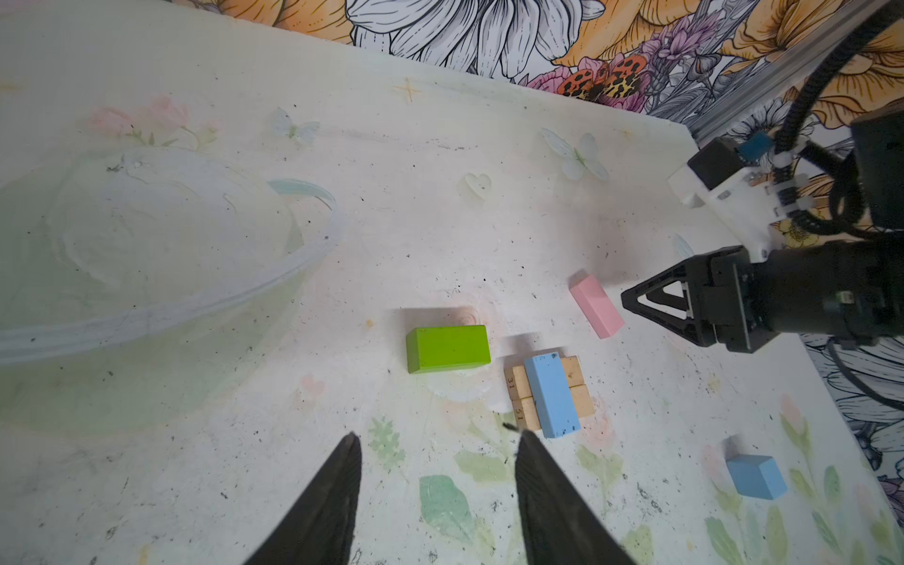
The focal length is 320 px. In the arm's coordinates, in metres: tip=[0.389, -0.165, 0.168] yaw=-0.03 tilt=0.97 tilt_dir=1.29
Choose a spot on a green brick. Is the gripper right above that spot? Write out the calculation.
Green brick: at (447, 349)
Where the gripper would land: (362, 447)
Error right in the picture ≈ 0.053 m
Error up in the picture ≈ 0.062 m
Picture right, in the arm's axes = (cos(yaw), sin(yaw)) = (cos(-0.03), sin(-0.03)) = (1.000, -0.030)
Picture up, in the arm's axes = (-sin(yaw), cos(yaw)) = (0.030, 1.000)
Move = error right * picture right + error up * picture up = 0.053 * (1.000, -0.030) + 0.062 * (0.030, 1.000) = (0.055, 0.060) m
Target = tip + move = (0.389, -0.165) + (0.055, 0.060) = (0.444, -0.105) m
Distance to move = sqrt(0.055^2 + 0.060^2) = 0.081 m
Lined up (within 0.02 m)? 0.081 >= 0.02, so no
